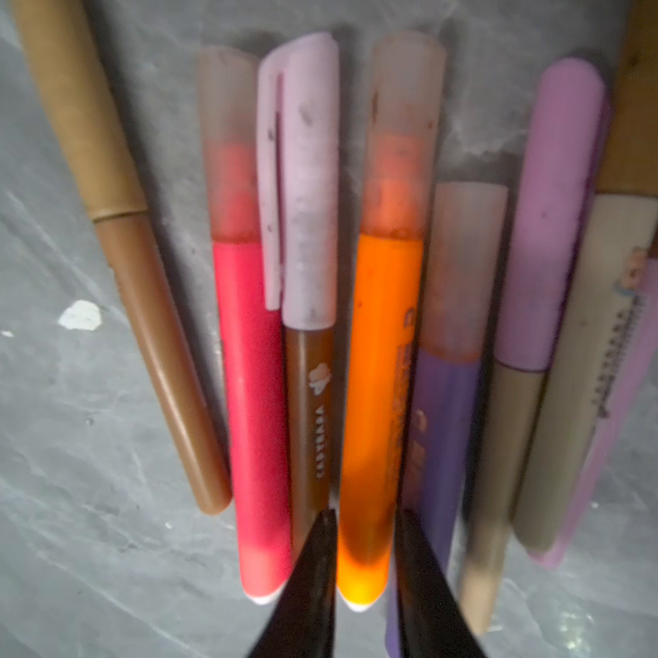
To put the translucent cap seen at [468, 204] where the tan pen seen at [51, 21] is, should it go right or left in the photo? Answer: Left.
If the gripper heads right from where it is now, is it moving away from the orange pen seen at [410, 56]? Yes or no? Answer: No.
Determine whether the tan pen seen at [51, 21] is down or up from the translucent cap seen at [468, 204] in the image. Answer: Up.
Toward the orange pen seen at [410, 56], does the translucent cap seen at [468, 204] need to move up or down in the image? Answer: Up.
